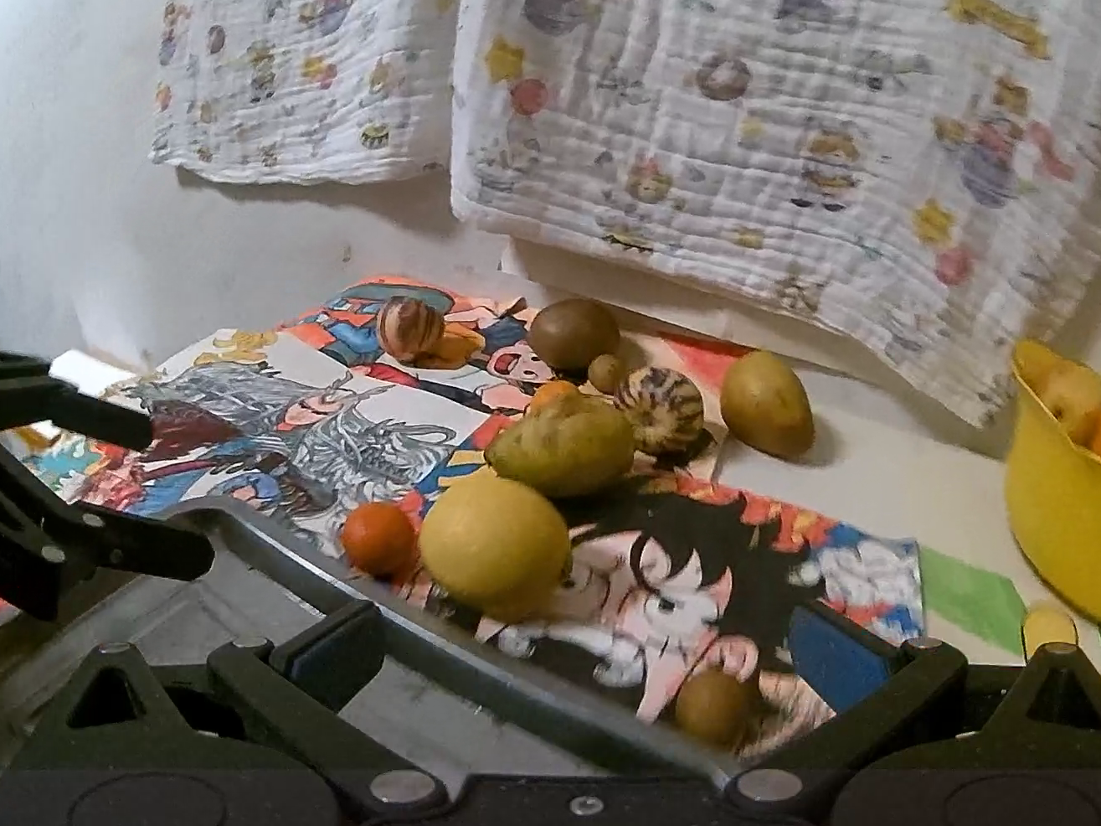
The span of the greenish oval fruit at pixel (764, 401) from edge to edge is 5.4 cm.
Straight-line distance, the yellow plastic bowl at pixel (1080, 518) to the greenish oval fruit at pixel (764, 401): 20.1 cm.
